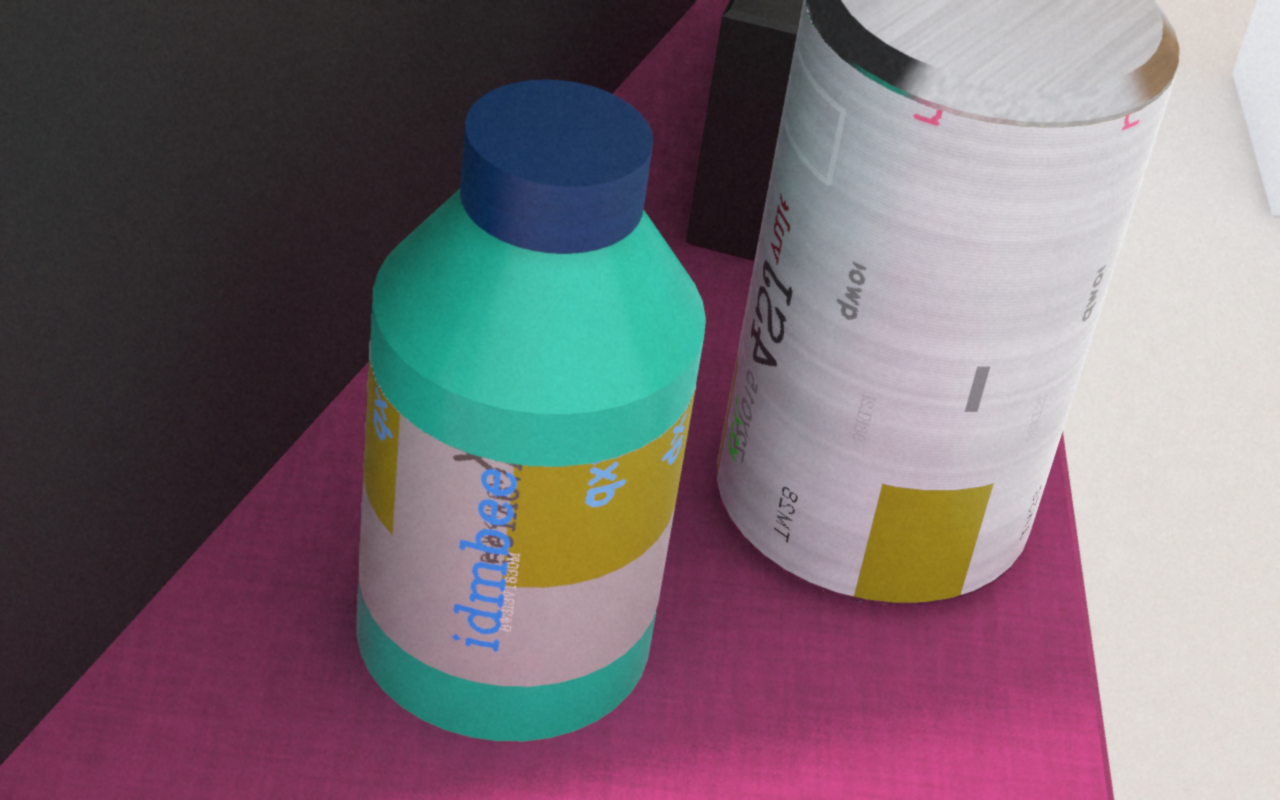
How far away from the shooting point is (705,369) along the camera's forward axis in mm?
495

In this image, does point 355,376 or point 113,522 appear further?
point 355,376

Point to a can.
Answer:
[932,280]

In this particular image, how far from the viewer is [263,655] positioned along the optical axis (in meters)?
0.416

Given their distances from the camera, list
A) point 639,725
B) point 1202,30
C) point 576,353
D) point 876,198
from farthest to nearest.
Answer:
point 1202,30, point 639,725, point 876,198, point 576,353

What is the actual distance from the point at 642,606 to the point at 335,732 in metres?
0.060

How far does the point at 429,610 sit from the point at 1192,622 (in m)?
1.390

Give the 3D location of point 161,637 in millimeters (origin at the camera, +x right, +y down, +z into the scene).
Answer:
(-89, 44, 417)

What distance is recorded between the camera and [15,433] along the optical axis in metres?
0.354

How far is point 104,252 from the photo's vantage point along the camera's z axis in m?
0.360

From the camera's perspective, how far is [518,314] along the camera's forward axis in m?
0.354

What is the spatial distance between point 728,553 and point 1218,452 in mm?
1477

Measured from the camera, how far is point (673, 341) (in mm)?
367

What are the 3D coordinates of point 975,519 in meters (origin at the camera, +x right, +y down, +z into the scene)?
(0.064, 0.023, 0.428)

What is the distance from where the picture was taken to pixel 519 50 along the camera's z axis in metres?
0.502

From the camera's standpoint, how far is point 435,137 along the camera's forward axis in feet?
1.554

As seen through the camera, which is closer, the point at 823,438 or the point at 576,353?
the point at 576,353

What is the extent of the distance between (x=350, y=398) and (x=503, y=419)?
0.123 metres
